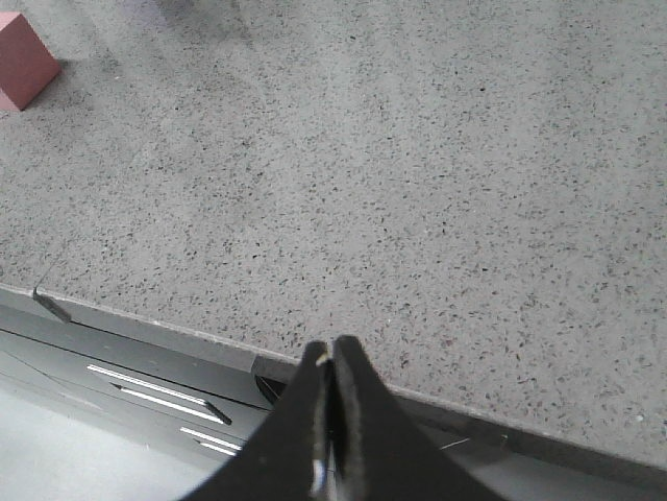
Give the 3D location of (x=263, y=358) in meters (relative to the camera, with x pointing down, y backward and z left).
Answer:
(0.062, -0.268, 0.035)

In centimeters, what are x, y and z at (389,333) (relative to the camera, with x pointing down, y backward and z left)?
(4.8, -25.9, -3.0)

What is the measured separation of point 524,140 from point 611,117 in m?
0.052

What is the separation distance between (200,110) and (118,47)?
155 millimetres

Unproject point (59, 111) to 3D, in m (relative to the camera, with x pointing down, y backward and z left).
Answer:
(-0.110, -0.449, 0.234)

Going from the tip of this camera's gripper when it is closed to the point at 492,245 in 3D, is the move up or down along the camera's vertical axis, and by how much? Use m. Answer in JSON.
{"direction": "up", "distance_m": 0.028}

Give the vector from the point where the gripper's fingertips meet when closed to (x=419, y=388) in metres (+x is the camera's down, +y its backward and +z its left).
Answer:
(0.038, -0.122, -0.038)

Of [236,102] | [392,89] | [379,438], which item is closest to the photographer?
[379,438]

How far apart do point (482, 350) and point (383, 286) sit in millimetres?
60

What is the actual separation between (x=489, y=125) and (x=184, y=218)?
0.677 ft

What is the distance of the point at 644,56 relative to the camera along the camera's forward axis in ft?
1.104

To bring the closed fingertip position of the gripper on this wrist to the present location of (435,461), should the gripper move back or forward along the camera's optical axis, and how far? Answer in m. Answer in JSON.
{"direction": "back", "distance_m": 0.048}

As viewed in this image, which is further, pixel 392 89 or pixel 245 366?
pixel 392 89

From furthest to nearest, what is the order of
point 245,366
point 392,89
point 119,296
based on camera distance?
point 392,89, point 119,296, point 245,366

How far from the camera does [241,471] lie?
6.7cm

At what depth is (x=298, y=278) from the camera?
29.1cm

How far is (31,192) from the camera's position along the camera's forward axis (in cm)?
39.0

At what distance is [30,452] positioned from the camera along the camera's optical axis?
1.146 m

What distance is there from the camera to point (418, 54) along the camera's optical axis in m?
0.390

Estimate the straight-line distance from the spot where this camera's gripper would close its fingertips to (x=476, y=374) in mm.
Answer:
140

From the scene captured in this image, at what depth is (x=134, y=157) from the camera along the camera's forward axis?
1.276 feet

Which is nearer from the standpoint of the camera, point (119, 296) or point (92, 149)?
point (119, 296)

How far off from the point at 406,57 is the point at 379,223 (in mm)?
158

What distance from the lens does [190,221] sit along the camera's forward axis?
1.102 feet

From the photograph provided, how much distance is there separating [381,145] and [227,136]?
0.118 metres

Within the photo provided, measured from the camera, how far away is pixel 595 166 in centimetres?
29.3

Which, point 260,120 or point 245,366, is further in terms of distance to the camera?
point 260,120
